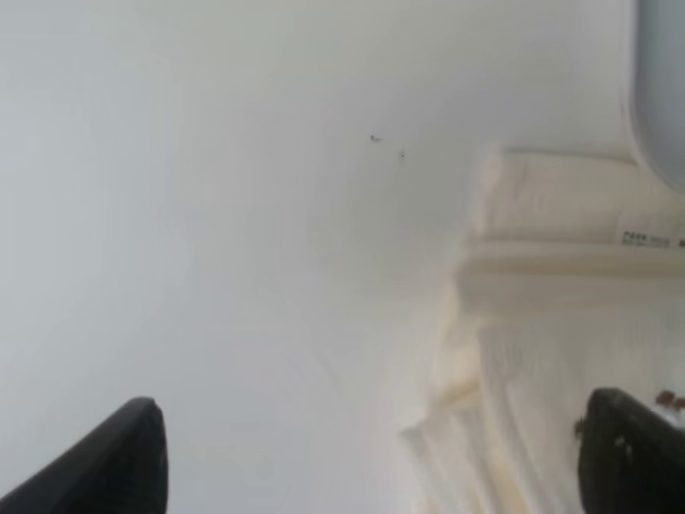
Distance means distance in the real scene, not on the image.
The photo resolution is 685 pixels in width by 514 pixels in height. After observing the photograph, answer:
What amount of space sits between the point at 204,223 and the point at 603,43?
0.129 meters

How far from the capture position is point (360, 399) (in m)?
0.216

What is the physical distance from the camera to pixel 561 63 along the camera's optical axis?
0.189 meters

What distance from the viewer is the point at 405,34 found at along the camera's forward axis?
18.8cm

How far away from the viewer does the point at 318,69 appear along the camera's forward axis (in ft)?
0.627

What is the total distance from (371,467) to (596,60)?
5.81 inches

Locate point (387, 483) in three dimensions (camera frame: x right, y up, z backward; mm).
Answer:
(16, -80, -227)

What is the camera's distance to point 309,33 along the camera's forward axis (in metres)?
0.187

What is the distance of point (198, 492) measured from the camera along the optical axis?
22.2 cm

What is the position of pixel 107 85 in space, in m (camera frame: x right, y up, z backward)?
(-0.068, 0.049, -0.191)

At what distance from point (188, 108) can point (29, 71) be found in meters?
0.044

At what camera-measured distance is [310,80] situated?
19.2 cm

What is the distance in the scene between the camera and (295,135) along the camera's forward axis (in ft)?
0.644

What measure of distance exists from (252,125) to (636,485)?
0.144m

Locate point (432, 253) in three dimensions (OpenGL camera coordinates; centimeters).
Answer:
(2.9, 0.0, -20.2)

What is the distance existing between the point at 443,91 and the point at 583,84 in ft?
0.132

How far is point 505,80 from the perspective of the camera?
0.190 metres

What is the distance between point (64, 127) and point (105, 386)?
84 mm
